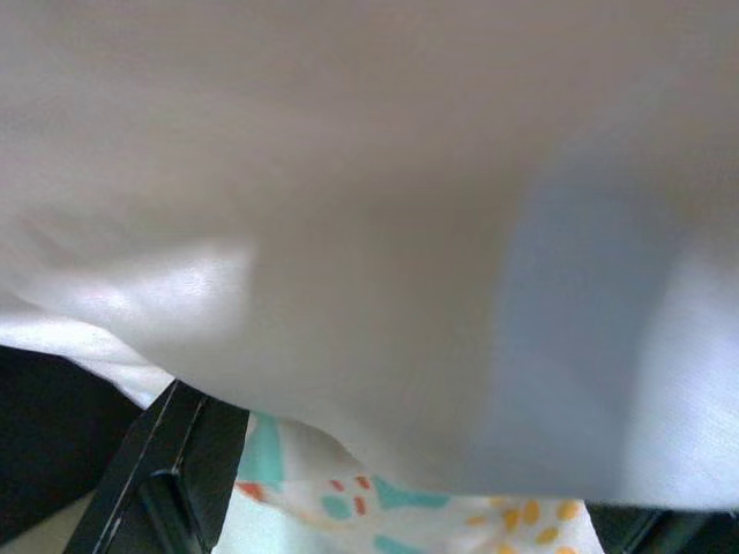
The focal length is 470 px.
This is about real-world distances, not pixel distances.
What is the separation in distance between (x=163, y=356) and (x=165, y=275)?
1.4 centimetres

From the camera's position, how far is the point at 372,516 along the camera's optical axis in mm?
114

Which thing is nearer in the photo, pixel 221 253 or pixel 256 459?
pixel 221 253

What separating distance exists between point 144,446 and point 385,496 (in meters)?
0.062

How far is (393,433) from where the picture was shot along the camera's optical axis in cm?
6.6

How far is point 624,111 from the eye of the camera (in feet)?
0.234

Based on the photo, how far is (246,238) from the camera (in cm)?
7.1

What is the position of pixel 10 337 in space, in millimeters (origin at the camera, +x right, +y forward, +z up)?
(-66, 85, -11)

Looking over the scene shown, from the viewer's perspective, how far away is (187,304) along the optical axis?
0.072m

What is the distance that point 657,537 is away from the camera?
6.1cm

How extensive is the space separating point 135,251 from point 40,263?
1.8 centimetres

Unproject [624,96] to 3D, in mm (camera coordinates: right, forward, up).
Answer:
(38, 72, 28)

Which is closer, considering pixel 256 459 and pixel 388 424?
pixel 388 424

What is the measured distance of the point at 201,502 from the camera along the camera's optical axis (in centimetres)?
7.5

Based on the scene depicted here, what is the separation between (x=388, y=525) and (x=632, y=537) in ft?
0.213

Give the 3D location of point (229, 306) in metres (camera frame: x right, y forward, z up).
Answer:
(-0.022, 0.071, -0.005)

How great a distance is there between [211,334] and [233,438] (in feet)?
0.062

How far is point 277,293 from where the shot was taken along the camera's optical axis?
70mm

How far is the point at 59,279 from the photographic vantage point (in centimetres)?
7.6

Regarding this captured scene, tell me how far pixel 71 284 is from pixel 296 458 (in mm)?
60

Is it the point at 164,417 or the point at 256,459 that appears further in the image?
the point at 256,459
